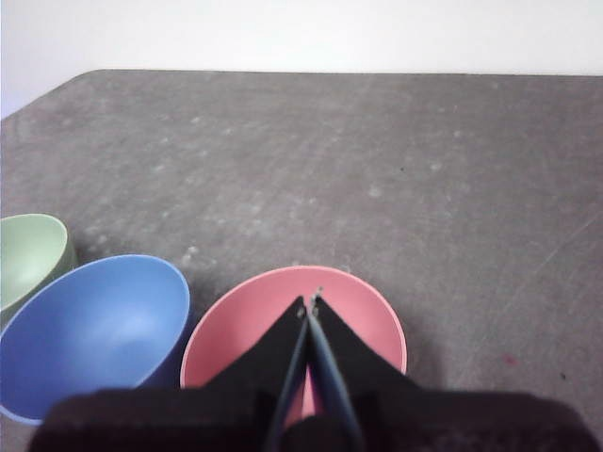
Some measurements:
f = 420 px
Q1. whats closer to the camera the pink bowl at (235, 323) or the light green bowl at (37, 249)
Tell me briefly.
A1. It looks like the pink bowl is nearer.

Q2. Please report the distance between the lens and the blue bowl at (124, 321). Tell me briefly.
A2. 39.8 cm or so.

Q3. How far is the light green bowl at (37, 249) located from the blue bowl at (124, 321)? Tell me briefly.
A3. That's roughly 15.1 cm.

